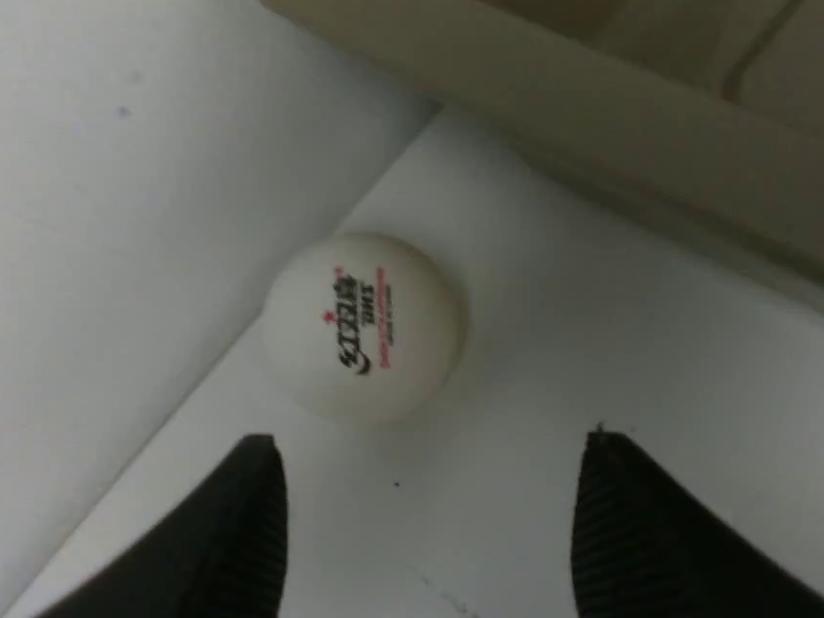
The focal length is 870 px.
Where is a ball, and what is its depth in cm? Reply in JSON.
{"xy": [361, 323], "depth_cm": 16.8}
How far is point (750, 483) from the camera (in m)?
0.161
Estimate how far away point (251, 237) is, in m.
0.208
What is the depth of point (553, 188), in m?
0.202
